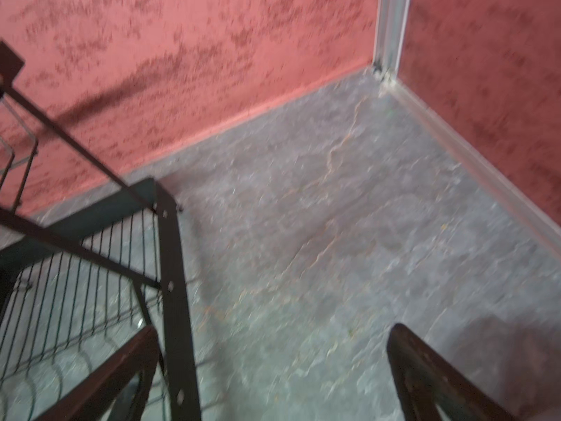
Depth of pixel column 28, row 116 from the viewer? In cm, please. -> Maybe 35.5 cm.
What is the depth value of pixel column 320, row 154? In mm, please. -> 362 mm from the camera.
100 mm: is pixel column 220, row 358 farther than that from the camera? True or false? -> True
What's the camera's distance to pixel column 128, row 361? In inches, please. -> Roughly 3.1 in.
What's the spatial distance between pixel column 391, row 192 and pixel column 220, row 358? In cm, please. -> About 27.3 cm, straight-line.
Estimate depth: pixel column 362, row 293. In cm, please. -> It's about 25.9 cm away.
